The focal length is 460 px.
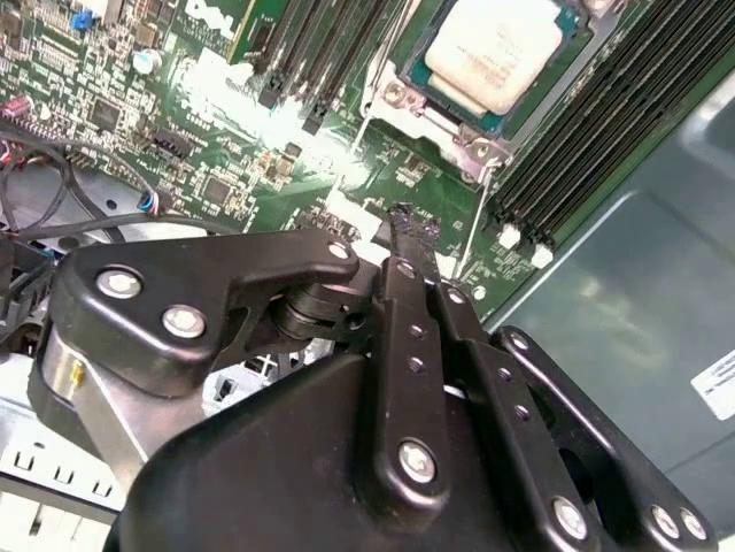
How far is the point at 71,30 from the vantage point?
7.44 inches

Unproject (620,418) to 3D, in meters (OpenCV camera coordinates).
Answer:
(0.090, 0.051, 0.160)

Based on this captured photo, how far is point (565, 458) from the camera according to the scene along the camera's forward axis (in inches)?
4.04

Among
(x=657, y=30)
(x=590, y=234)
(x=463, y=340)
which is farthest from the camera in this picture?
(x=590, y=234)

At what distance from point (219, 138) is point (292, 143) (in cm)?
3.4

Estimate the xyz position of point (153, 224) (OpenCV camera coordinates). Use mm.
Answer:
(-118, -27, 253)

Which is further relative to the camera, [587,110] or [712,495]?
[587,110]

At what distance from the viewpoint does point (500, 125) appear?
19.9 cm

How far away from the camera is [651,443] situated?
14.6 centimetres

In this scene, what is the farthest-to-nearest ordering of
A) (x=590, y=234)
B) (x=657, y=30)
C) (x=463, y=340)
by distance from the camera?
(x=590, y=234)
(x=657, y=30)
(x=463, y=340)

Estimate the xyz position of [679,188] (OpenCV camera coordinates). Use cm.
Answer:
(12.9, -3.5, 18.5)

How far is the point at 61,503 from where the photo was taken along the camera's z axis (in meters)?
0.228

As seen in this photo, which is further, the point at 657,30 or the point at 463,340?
the point at 657,30

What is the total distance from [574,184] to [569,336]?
71 mm

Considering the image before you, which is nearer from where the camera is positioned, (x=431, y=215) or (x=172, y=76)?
(x=172, y=76)

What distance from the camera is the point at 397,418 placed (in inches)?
2.67

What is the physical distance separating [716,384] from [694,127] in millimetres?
118

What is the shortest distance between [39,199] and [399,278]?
215mm

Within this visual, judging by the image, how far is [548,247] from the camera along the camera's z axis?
0.719 ft

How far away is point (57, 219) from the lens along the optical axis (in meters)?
0.229

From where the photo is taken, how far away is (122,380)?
0.069 m

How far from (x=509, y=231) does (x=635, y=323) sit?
0.219 ft

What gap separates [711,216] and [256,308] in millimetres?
167
